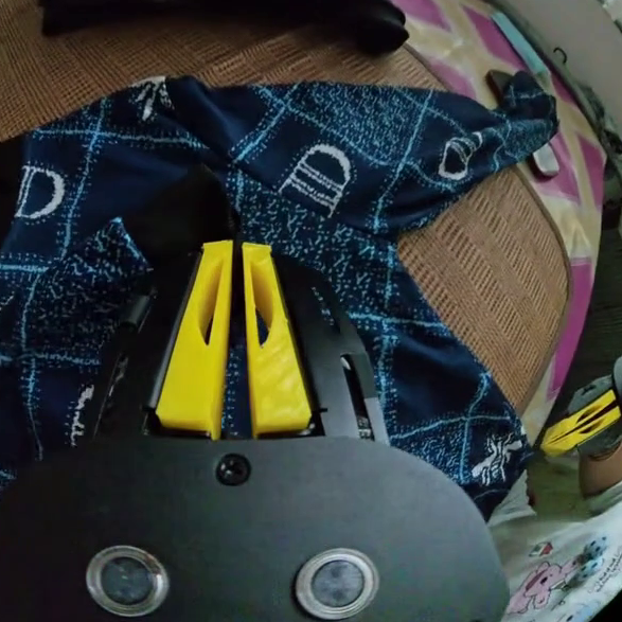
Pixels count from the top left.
1. Looking at this photo, what's the depth of point 393,430 in centimetres? Answer in JSON.
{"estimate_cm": 30.9}
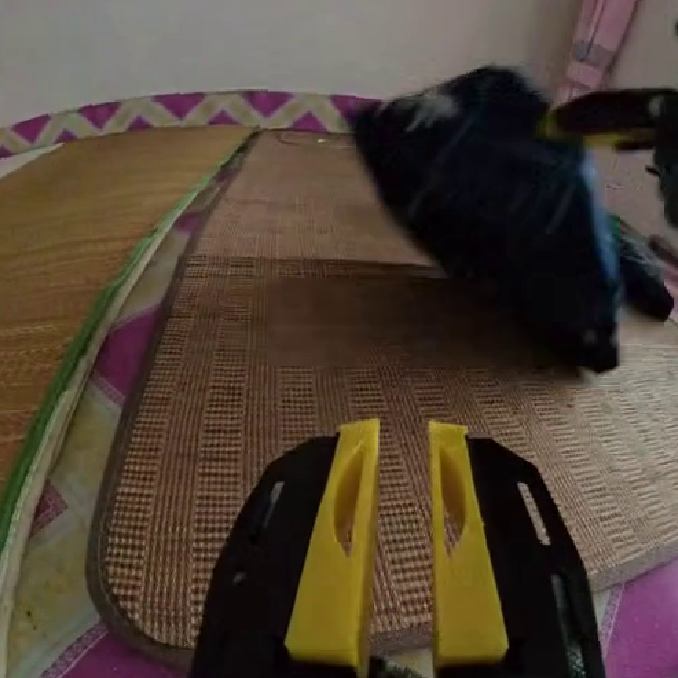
2. Looking at this photo, what's the depth of point 241,134 in centimetres? Answer in JSON.
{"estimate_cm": 201.9}
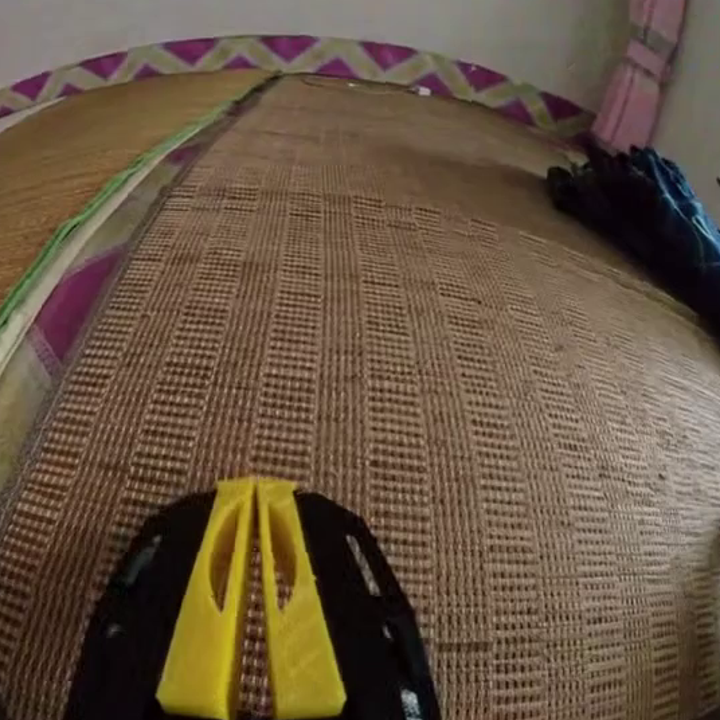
3. Looking at this photo, what's the depth of point 46,190 in centimetres? Answer in JSON.
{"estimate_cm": 50.7}
